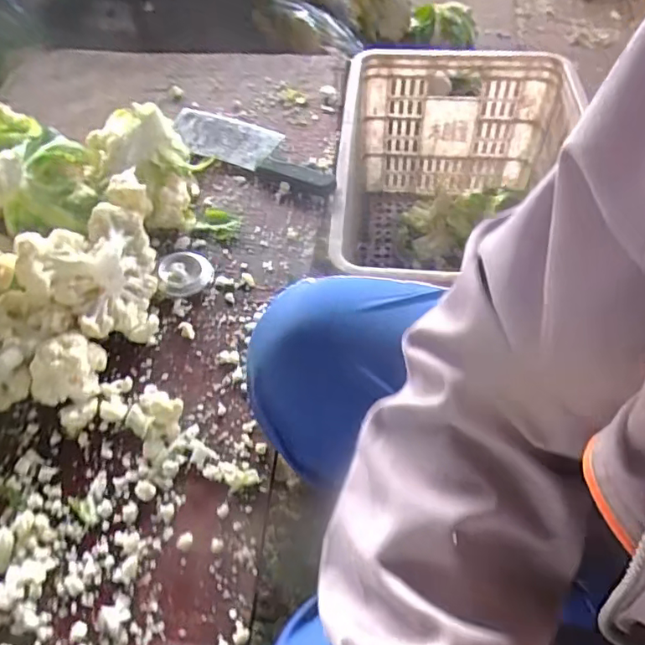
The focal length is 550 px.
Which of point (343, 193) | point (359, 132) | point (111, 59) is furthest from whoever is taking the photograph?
point (359, 132)

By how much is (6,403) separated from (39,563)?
0.519 feet

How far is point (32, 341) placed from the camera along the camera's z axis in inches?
20.85

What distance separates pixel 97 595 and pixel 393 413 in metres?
0.296

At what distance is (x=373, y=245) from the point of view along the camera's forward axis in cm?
109.9

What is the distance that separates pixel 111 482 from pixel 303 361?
0.213 m

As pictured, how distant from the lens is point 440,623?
0.237 m

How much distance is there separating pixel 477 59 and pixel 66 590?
100.0 cm

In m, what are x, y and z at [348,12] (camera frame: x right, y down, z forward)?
(0.078, -0.918, 1.632)

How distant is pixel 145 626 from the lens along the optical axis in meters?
0.414

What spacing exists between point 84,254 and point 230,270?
15.9cm

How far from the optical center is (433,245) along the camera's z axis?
3.327 feet

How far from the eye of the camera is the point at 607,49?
1.762m

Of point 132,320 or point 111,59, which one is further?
point 111,59

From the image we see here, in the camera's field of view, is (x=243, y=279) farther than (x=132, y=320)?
Yes

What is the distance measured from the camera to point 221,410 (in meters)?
0.527

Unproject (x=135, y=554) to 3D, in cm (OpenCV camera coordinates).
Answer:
(-15.1, 18.7, 44.5)

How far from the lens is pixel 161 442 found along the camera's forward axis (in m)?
0.501

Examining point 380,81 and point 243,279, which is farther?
point 380,81

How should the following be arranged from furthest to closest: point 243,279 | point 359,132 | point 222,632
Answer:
point 359,132 > point 243,279 > point 222,632

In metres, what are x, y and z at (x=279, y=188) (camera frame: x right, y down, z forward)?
(-0.058, -0.180, 0.741)

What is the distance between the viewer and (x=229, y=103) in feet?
2.930

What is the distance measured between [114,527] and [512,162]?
1.016 meters
